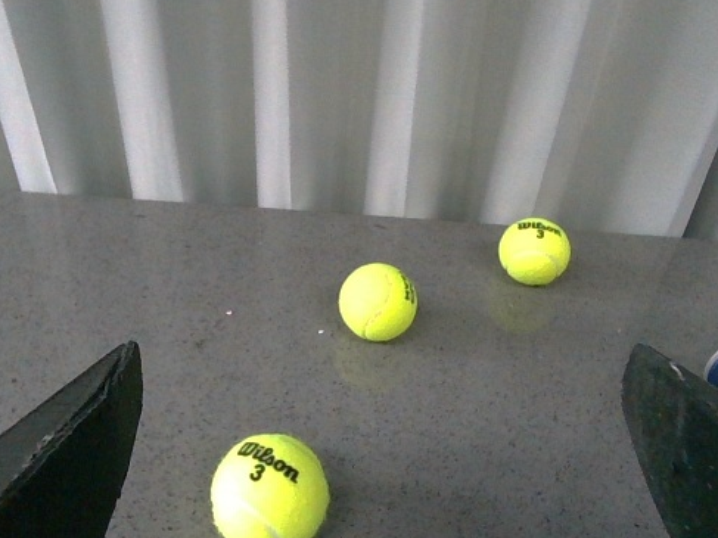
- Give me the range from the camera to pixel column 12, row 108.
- 63.8 centimetres
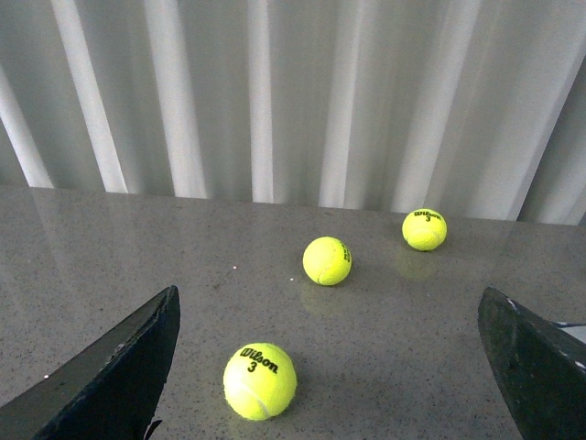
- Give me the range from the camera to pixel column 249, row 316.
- 46.2 centimetres
